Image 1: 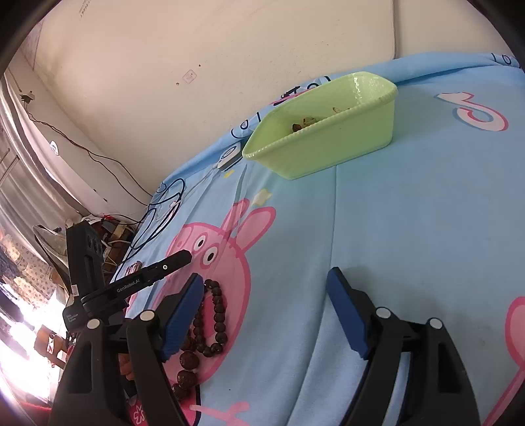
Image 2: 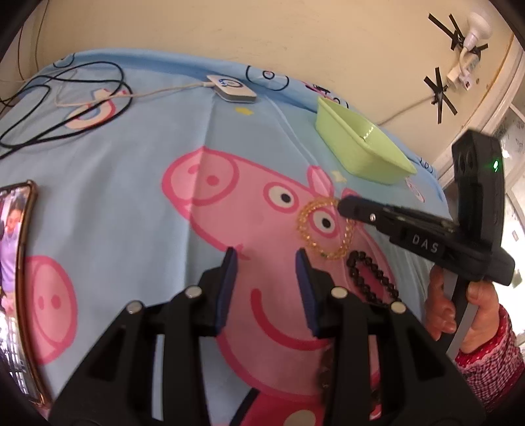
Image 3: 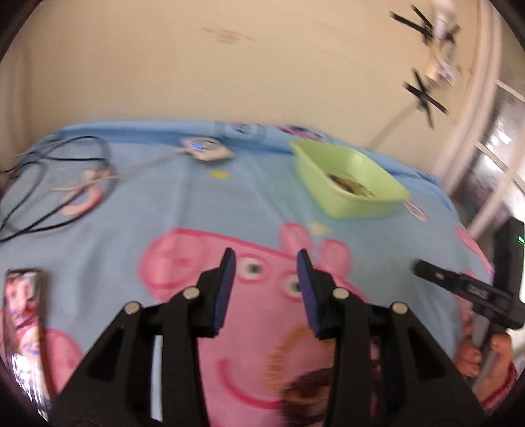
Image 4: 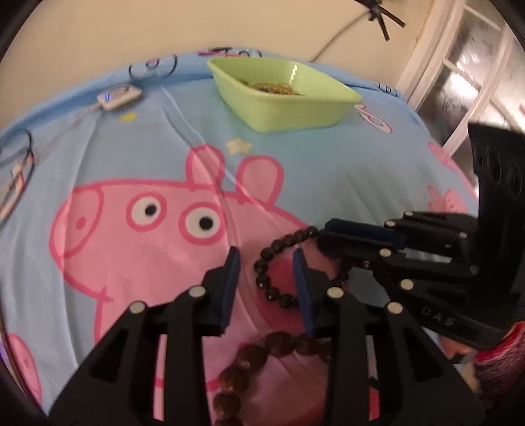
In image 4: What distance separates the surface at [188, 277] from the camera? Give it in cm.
11.3 centimetres
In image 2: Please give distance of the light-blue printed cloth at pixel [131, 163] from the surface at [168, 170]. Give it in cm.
3.4 centimetres
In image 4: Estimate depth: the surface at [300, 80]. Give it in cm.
29.2 centimetres
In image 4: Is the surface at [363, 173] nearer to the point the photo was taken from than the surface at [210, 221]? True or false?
false
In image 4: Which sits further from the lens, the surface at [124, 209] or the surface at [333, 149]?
the surface at [333, 149]
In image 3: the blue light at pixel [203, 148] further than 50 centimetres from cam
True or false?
false
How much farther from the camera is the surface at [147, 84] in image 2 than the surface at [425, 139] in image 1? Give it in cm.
9.0 centimetres
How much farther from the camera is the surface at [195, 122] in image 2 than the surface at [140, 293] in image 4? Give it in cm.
10.1 centimetres
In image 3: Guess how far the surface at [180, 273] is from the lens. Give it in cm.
16.1 centimetres
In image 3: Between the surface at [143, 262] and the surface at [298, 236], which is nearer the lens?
the surface at [143, 262]
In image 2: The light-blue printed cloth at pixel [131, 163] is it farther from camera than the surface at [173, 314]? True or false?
true
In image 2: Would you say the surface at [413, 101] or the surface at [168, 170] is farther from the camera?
the surface at [413, 101]
